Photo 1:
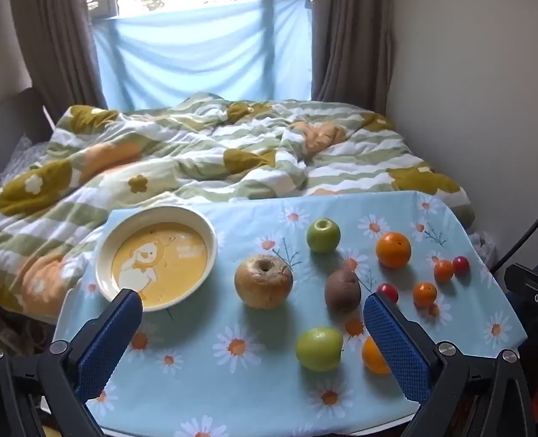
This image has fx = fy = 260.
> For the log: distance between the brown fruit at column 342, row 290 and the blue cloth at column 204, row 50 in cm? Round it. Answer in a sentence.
Measured point to point, the brown fruit at column 342, row 290 and the blue cloth at column 204, row 50 are 151 cm apart.
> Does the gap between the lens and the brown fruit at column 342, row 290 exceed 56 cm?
no
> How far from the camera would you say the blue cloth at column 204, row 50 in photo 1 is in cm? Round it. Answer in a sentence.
The camera sees the blue cloth at column 204, row 50 in photo 1 at a depth of 128 cm.
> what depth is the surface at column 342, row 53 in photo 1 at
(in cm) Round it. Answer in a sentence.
In camera coordinates, the surface at column 342, row 53 in photo 1 has a depth of 121 cm.
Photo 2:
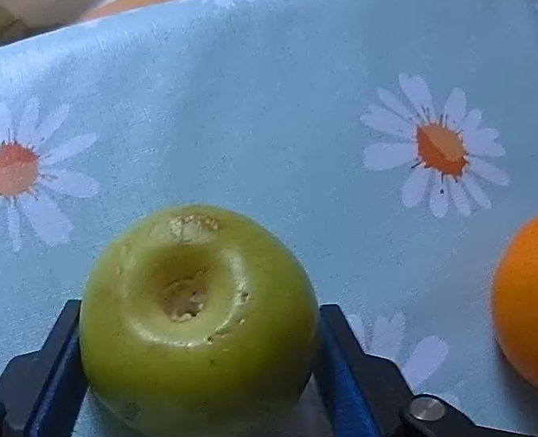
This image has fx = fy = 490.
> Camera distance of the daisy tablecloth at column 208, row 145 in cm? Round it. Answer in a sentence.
Relative to the camera, the daisy tablecloth at column 208, row 145 sits at a depth of 15 cm.
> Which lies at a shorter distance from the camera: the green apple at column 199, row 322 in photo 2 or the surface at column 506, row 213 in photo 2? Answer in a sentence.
Depth-wise, of the green apple at column 199, row 322 in photo 2 and the surface at column 506, row 213 in photo 2, the nearer is the green apple at column 199, row 322 in photo 2.
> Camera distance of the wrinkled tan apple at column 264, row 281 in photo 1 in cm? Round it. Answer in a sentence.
The depth of the wrinkled tan apple at column 264, row 281 in photo 1 is 30 cm.
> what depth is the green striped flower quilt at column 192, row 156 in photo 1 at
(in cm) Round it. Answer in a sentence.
The camera is separated from the green striped flower quilt at column 192, row 156 in photo 1 by 87 cm.
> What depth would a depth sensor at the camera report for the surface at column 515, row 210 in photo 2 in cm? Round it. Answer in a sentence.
The depth at the surface at column 515, row 210 in photo 2 is 17 cm.
